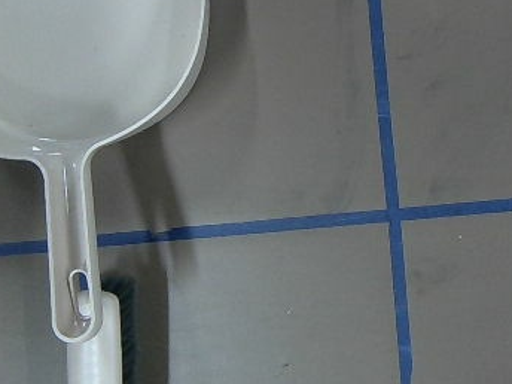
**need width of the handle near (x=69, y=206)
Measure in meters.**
0.031 meters

